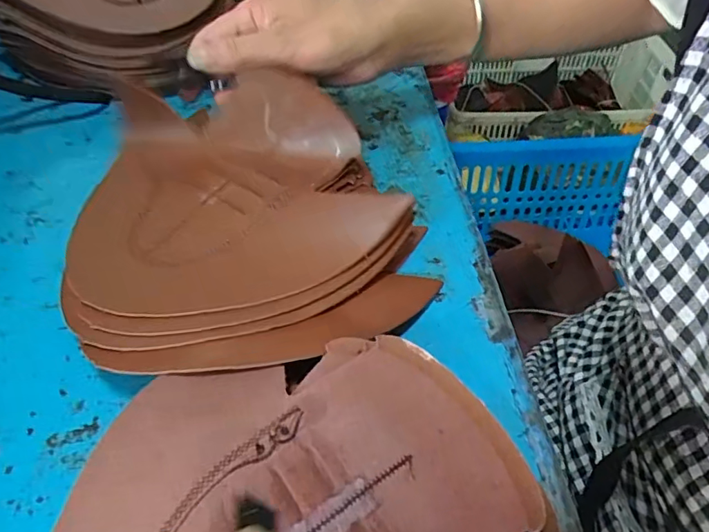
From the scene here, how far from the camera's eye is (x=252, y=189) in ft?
0.977

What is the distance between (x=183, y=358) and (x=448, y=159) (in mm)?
220

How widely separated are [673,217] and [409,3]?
8.86 inches

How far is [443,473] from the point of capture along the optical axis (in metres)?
0.192

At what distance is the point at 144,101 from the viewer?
0.310 meters

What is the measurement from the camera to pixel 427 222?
1.045ft

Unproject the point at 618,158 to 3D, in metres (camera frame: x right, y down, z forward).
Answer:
(0.407, -0.166, 0.808)

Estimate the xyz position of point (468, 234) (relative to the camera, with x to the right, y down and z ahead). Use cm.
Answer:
(6.8, -1.9, 31.1)

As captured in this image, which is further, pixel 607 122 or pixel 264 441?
pixel 607 122

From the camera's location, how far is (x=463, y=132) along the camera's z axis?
1177 millimetres

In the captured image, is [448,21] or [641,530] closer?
[641,530]

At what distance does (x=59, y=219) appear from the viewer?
323 millimetres

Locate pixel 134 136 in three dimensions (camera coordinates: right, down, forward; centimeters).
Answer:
(-13.3, -7.8, 31.6)

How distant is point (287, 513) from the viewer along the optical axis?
0.591 ft

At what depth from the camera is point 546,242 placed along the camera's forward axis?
78.8cm

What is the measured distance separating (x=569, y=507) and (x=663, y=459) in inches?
2.55

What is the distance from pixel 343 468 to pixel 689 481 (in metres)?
0.155

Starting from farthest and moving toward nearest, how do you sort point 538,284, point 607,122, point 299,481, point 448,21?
point 607,122
point 538,284
point 448,21
point 299,481

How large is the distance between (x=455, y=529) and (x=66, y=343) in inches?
8.02

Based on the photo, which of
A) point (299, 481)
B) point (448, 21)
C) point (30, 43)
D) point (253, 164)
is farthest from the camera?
point (30, 43)

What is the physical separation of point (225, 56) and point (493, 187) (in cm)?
57.5

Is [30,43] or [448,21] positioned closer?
[448,21]

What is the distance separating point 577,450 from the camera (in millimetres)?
305
